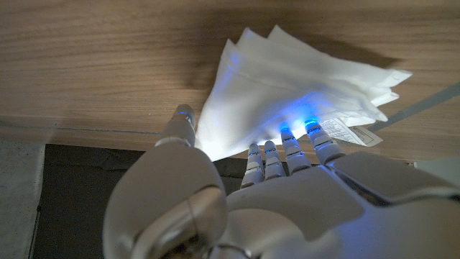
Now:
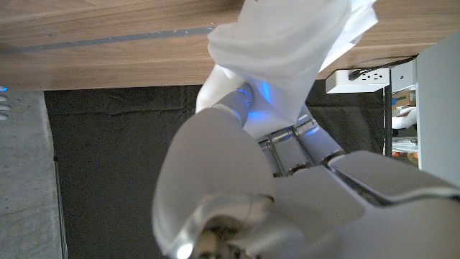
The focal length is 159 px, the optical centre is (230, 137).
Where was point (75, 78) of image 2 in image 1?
[77, 141]
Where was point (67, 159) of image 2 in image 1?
[51, 210]
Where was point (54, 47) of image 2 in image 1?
[59, 128]
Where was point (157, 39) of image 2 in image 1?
[155, 134]
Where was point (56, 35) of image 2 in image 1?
[62, 124]
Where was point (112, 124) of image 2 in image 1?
[105, 180]
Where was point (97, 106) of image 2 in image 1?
[94, 159]
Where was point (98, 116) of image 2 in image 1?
[93, 169]
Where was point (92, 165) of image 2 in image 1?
[75, 220]
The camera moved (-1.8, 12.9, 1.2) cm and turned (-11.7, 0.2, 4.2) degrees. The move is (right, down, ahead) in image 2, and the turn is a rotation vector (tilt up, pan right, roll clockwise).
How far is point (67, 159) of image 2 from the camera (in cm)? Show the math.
Match in image 1: (51, 210)
Lens distortion: small, but non-square pixels can throw off triangulation
Depth: about 84.8 cm
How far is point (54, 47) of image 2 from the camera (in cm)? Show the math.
Match in image 1: (59, 128)
Lens distortion: small, but non-square pixels can throw off triangulation
Depth: about 38.3 cm
